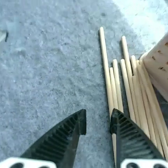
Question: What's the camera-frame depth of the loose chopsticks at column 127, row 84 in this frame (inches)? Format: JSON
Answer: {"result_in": 7.5}

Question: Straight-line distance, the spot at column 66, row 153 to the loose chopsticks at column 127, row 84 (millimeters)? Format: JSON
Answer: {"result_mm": 128}

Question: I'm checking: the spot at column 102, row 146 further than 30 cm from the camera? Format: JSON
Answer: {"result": false}

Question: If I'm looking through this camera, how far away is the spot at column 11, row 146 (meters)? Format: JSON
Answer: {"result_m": 0.174}

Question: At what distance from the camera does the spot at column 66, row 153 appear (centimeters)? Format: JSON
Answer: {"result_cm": 8.4}

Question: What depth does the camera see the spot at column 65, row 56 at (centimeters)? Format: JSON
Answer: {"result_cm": 20.5}

